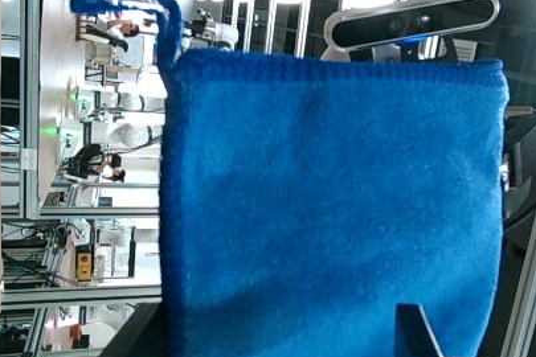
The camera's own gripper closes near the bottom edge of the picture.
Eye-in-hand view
[request] which way to nudge the arm for the towel at column 335, row 225, left or right
[reply] right
[request] how far is the towel at column 335, row 225 off the gripper line vertically in the hand cam
(in cm)
[reply] 3.8 centimetres up
